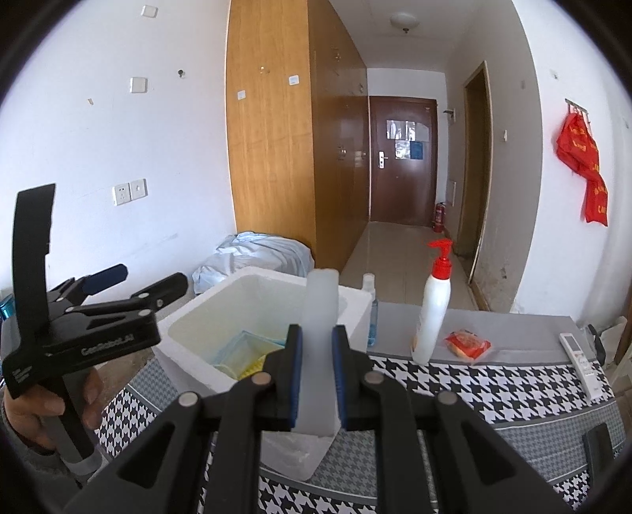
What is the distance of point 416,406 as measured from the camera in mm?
63

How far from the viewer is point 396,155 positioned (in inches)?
127.41

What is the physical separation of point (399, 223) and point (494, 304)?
2512mm

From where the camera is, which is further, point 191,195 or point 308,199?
point 308,199

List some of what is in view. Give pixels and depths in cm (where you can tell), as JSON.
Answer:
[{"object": "red packet", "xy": [468, 344], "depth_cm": 34.3}, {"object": "remote", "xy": [581, 360]}, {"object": "small clear bottle", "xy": [374, 320]}, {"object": "box", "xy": [221, 297], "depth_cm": 27.2}]

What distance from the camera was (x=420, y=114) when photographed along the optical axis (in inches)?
110.67

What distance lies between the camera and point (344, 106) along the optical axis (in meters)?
1.754

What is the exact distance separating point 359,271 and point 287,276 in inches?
79.74

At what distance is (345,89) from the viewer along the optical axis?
5.687 ft

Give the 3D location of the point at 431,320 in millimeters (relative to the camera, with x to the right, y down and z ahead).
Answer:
(163, 73, 311)

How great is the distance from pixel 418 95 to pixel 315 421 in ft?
13.135

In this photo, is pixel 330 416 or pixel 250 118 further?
pixel 250 118

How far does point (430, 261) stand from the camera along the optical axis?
241.1cm

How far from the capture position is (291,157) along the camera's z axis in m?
1.291

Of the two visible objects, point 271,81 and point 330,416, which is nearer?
point 330,416

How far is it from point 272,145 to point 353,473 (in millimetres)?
1485

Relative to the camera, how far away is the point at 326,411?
0.102 meters

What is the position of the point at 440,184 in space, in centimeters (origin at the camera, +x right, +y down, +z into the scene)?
(188.7, -129.5, 318.6)
